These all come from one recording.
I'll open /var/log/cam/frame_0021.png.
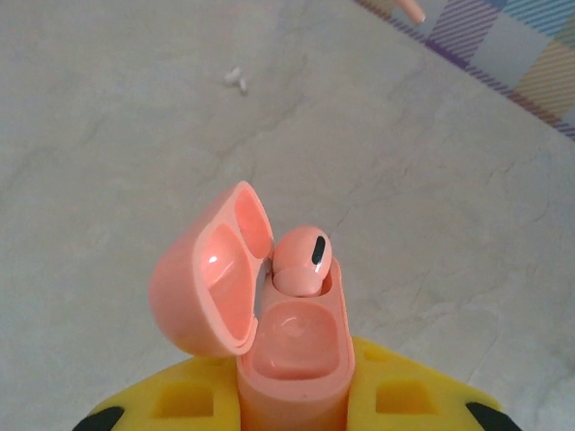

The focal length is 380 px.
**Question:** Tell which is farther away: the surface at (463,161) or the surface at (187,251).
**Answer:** The surface at (463,161)

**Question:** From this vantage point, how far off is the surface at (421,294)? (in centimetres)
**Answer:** 30 centimeters

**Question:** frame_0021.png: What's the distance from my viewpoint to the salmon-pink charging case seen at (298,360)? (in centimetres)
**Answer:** 7 centimeters

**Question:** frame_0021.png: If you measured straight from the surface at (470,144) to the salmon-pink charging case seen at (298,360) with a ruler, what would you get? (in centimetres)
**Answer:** 47 centimeters

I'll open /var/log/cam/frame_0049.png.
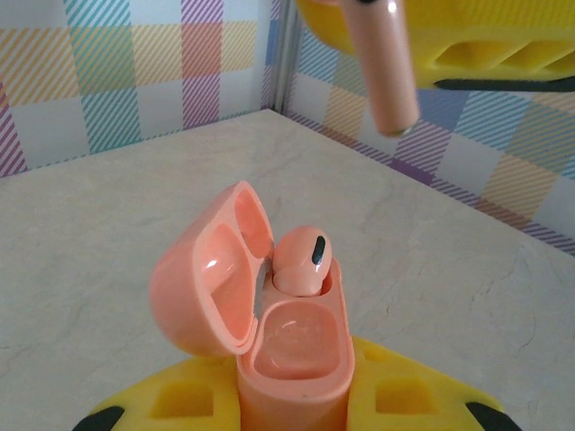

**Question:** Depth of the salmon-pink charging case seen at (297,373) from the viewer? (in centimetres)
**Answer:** 7 centimeters

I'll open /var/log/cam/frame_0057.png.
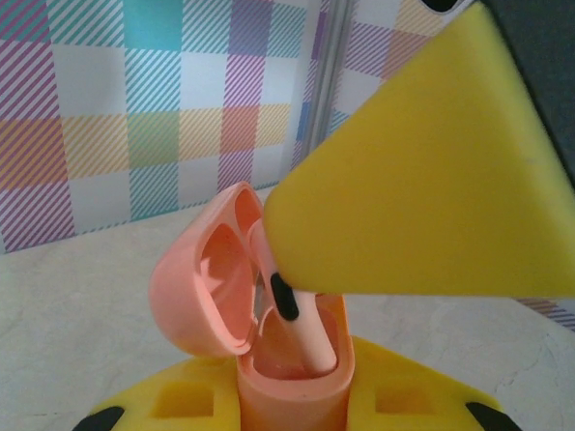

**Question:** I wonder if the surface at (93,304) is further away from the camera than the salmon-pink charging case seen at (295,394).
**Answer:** Yep

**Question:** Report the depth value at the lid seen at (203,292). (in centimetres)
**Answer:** 6 centimeters

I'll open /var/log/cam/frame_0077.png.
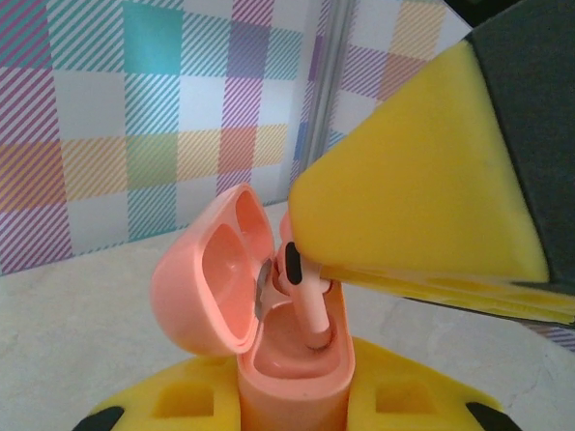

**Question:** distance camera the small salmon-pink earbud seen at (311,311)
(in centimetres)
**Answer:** 7 centimeters

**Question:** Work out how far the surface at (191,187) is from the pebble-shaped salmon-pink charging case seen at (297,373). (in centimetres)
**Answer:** 65 centimeters

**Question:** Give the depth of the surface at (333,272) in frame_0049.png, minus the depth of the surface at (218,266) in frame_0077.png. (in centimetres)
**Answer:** 2 centimeters

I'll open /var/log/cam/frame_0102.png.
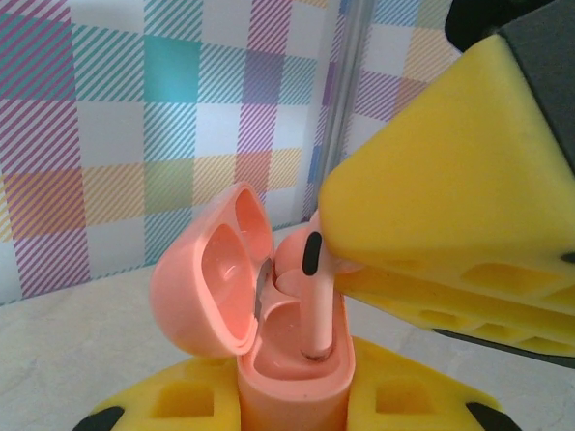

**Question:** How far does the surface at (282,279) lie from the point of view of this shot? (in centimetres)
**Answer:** 9 centimeters

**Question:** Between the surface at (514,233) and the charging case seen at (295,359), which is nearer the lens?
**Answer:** The surface at (514,233)

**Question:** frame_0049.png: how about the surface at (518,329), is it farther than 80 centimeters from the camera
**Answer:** Nope

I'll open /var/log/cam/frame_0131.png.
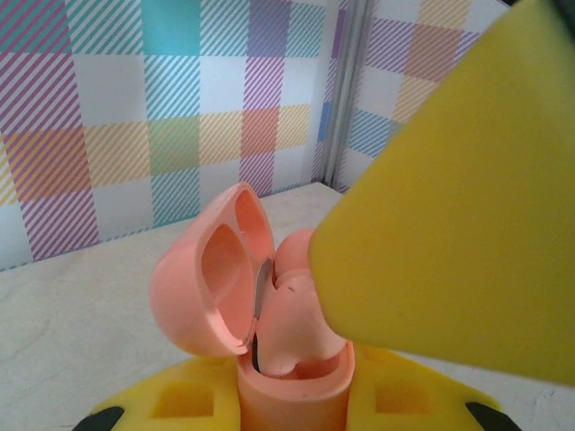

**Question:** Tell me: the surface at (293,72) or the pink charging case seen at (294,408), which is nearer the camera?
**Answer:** The pink charging case seen at (294,408)

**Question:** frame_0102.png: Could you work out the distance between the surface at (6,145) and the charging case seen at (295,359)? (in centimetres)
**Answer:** 51 centimeters

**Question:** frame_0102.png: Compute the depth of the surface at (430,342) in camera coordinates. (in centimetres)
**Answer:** 55 centimeters

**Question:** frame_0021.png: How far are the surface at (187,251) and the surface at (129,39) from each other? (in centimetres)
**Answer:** 46 centimeters

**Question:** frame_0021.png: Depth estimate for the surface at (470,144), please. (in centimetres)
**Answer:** 46 centimeters

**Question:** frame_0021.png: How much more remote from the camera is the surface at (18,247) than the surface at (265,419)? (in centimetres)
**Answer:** 18 centimeters

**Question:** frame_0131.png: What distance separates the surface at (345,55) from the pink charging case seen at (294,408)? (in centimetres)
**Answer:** 81 centimeters

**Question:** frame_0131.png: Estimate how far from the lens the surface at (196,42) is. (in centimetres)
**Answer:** 56 centimeters

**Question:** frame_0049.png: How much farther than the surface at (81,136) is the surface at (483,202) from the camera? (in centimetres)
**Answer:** 12 centimeters

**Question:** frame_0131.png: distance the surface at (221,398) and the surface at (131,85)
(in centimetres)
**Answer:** 54 centimeters

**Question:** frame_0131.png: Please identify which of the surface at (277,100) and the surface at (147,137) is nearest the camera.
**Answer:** The surface at (147,137)

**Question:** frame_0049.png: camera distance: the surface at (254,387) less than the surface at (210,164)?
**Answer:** Yep

